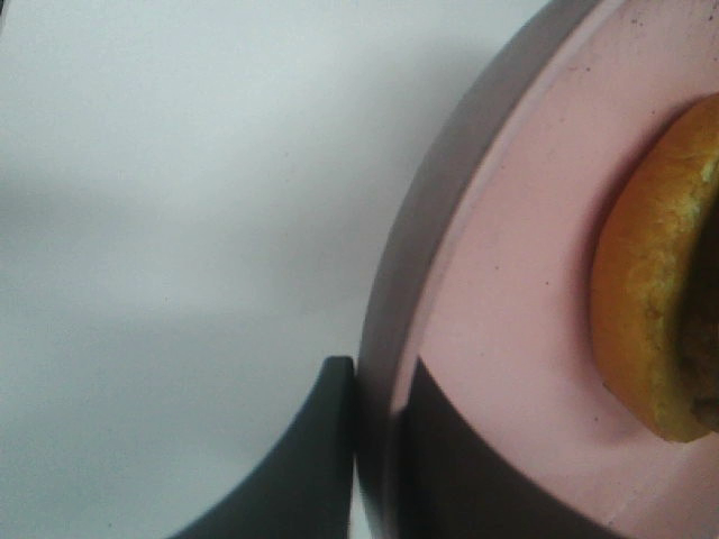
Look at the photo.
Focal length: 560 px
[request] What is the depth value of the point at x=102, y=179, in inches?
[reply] ~6.5 inches
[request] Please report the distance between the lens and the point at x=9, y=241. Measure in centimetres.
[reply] ~15.8 centimetres
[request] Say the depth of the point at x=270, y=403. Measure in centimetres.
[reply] ~22.3 centimetres
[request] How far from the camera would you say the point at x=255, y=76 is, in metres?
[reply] ~0.178 metres
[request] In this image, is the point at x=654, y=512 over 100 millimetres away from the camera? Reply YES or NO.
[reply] YES
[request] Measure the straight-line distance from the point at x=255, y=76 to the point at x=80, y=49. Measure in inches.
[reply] ~1.9 inches
